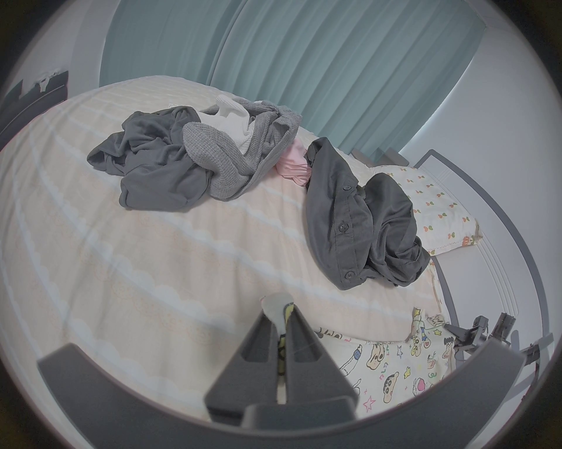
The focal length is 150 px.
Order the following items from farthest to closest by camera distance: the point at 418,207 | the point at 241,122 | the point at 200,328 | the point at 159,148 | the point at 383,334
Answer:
the point at 418,207 → the point at 241,122 → the point at 383,334 → the point at 159,148 → the point at 200,328

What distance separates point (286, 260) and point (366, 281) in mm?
168

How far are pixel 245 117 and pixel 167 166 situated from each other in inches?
6.99

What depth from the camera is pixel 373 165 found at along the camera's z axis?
1033mm

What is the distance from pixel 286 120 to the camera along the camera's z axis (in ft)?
0.751

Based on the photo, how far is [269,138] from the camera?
249 mm

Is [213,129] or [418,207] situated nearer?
[213,129]

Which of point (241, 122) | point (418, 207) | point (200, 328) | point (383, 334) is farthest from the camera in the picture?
point (418, 207)

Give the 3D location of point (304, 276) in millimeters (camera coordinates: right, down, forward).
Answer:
(33, 70, 200)

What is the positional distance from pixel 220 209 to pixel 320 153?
0.226 metres

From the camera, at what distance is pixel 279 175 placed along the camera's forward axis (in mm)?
333

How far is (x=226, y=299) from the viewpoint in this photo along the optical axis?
0.138m

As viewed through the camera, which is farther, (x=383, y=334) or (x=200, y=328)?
(x=383, y=334)

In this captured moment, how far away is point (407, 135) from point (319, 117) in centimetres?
82.6

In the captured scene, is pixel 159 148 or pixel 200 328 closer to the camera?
pixel 200 328

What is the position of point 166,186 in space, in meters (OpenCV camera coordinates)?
(-0.124, -0.042, 0.140)

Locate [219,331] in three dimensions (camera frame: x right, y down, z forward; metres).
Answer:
(-0.056, 0.099, 0.117)

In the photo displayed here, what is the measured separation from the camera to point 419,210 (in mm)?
536

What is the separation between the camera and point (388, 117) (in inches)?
36.75

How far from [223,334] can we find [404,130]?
66.60 inches

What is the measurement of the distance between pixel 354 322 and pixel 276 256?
0.152 metres

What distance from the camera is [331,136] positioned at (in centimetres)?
108.8

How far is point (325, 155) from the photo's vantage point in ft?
0.932
